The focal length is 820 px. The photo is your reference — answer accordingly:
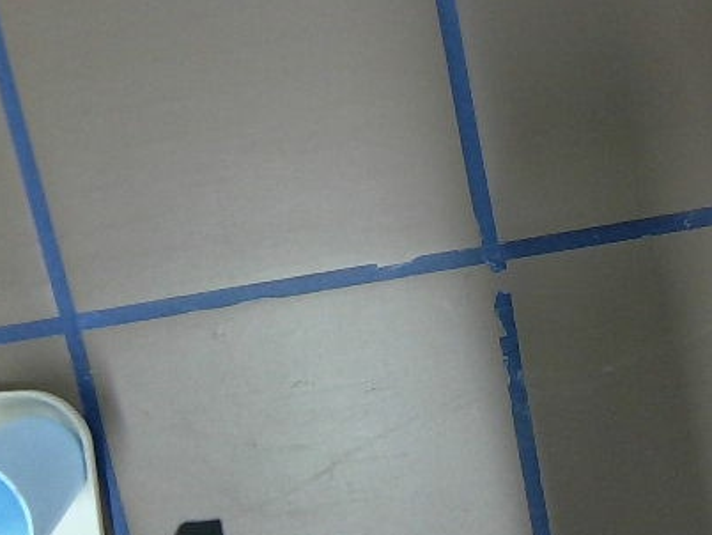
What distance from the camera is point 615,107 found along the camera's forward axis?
0.417 metres

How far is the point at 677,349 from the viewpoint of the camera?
436 millimetres

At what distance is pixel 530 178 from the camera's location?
1.407ft

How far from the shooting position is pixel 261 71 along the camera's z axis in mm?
435

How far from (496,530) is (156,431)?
20.1 cm

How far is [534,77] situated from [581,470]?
0.217 m

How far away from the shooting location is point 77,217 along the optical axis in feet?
1.513

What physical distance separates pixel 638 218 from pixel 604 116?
5.7 cm

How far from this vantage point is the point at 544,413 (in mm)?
451

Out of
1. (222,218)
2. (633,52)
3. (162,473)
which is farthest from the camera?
(162,473)

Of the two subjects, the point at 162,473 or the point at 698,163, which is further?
the point at 162,473

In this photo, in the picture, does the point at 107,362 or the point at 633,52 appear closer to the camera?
the point at 633,52

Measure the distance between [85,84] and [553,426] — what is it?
31.5 cm

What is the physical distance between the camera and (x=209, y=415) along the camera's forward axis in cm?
47.3

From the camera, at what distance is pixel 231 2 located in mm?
430

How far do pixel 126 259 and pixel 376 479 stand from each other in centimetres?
18.6

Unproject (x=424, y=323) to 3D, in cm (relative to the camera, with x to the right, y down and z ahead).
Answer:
(3.7, 3.1, 44.9)

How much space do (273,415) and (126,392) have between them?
84mm

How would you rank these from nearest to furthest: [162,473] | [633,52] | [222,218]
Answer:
[633,52], [222,218], [162,473]

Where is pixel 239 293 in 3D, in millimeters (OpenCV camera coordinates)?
(-64, 14, 459)

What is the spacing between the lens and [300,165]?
0.442 m

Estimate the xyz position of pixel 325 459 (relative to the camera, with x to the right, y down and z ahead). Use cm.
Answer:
(-1.7, 10.8, 47.0)

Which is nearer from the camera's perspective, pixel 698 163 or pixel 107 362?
pixel 698 163
